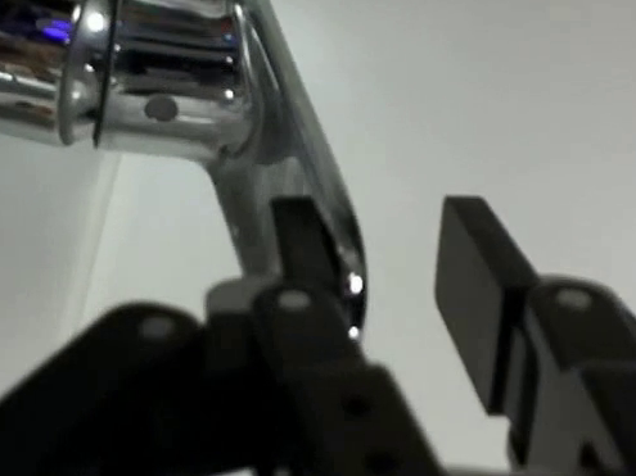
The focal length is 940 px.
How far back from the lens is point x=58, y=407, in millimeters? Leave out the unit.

102

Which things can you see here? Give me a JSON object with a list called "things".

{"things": ["chrome tap with a lever", "black gripper fingers", "pale plain surface"]}

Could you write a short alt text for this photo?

A black robotic gripper reaches toward a shiny chrome tap lever against a pale background.

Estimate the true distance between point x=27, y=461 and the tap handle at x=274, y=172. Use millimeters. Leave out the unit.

121

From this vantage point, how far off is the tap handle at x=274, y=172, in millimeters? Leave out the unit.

208

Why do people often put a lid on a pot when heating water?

A lid keeps the heat in, so the water boils faster and uses less energy.

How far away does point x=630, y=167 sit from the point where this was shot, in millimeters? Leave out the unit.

292

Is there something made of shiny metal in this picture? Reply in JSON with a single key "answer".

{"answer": "yes"}

